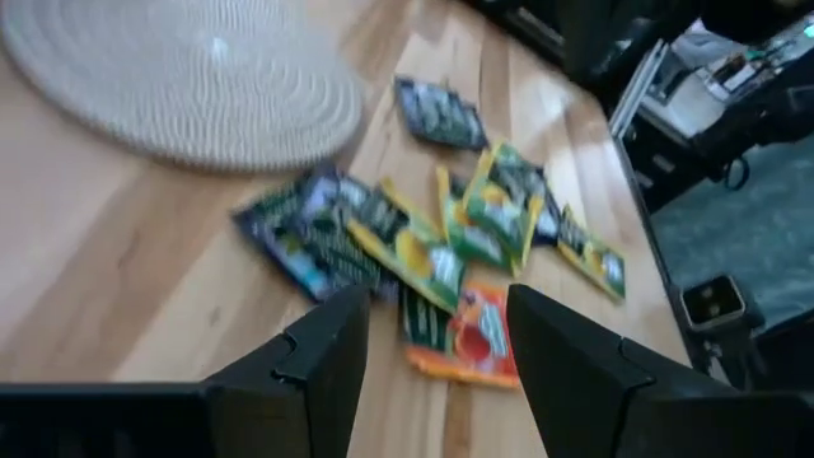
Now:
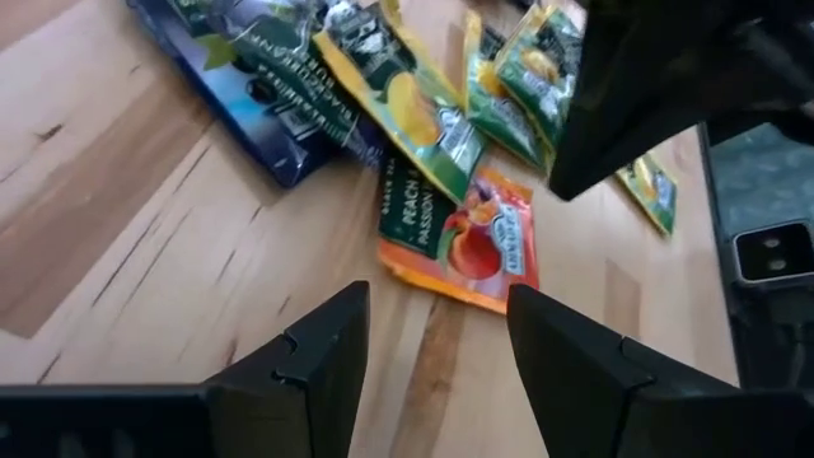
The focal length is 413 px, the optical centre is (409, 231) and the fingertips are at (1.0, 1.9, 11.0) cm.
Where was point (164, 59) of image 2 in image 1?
[262, 255]
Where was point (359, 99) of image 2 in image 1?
[379, 256]
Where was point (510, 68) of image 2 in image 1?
[474, 201]
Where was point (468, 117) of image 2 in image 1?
[450, 247]
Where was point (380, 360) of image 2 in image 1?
[420, 435]
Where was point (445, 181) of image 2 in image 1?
[441, 300]
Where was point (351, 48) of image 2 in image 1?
[368, 221]
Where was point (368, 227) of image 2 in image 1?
[397, 339]
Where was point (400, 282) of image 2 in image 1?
[423, 374]
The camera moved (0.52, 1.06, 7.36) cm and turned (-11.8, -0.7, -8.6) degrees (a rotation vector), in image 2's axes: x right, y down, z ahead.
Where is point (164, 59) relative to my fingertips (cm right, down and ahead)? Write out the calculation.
Match in image 1: (262, 255)
Lens distortion: small
With the camera's turn undone = (262, 255) rotated by (11.8, 0.7, 8.6) degrees = (270, 148)
Parallax in x = 270 - 164 = 106 px
Pixels from centre = 270 - 409 = -139 px
Depth = (focal length * move right - pixels from centre * move ahead) / parallax = (413 * 0.52 - (-139) * 7.36) / 106 = (214.76 - (-1023.04)) / 106 = 1237.8 / 106 = 11.7 cm
Right of the camera = (x - centre x) * depth / focal length = (164 - 409) * 11.7 / 413 = -6.9 cm
Down from the camera = (y - centre y) * depth / focal length = (59 - 231) * 11.7 / 413 = -4.9 cm
From the fingertips = (right, down, depth) - fingertips = (-6.9, -4.9, 11.7) - (1.0, 1.9, 11.0) = (-7.9, -6.8, 0.7) cm
Between the fingers? no
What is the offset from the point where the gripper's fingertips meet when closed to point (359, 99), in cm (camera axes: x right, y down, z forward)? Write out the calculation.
Match in image 1: (379, 256)
Lens distortion: small
With the camera's turn undone = (379, 256) rotated by (11.8, 0.7, 8.6) degrees = (387, 166)
Parallax in y = 166 - 99 = 67 px
Pixels from centre = 166 - 231 = -65 px
Depth = (focal length * move down - pixels from centre * move ahead) / parallax = (413 * 1.06 - (-65) * 7.36) / 67 = (437.78 - (-478.4)) / 67 = 916.18 / 67 = 13.7 cm
Right of the camera = (x - centre x) * depth / focal length = (359 - 409) * 13.7 / 413 = -1.7 cm
Down from the camera = (y - centre y) * depth / focal length = (99 - 231) * 13.7 / 413 = -4.4 cm
From the fingertips = (right, down, depth) - fingertips = (-1.7, -4.4, 13.7) - (1.0, 1.9, 11.0) = (-2.7, -6.3, 2.7) cm
Between the fingers? no
